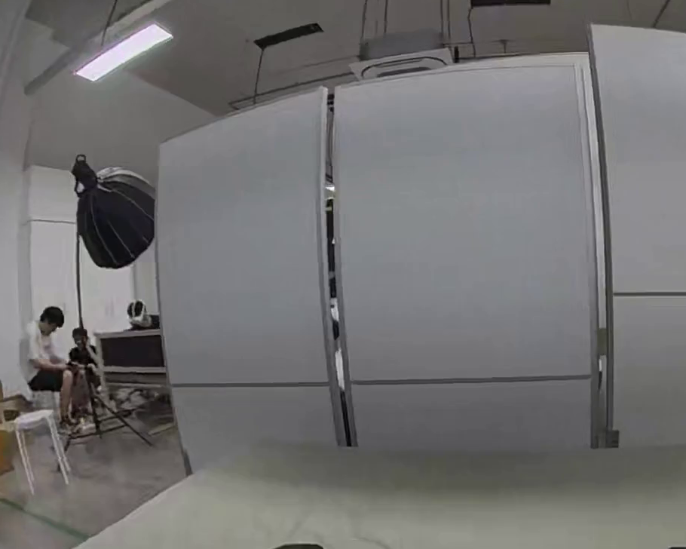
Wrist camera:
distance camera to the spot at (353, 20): 6.24 m.
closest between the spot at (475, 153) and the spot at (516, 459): The spot at (516, 459).
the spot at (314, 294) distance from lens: 1.76 m.
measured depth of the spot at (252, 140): 1.91 m.
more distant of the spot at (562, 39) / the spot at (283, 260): The spot at (562, 39).
